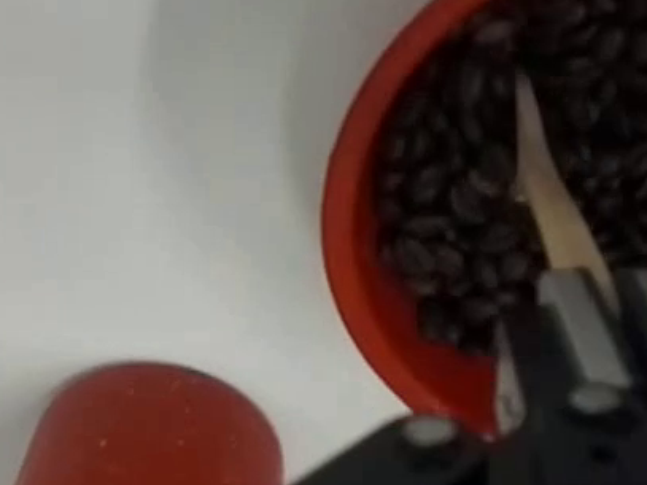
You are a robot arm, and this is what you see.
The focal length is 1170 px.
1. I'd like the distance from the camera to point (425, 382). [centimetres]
~28.1 centimetres
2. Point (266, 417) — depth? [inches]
~14.9 inches
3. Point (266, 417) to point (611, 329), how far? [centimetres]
~24.0 centimetres
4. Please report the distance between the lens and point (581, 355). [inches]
~5.6 inches
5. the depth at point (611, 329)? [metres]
~0.149 metres
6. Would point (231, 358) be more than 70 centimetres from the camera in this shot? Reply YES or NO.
NO
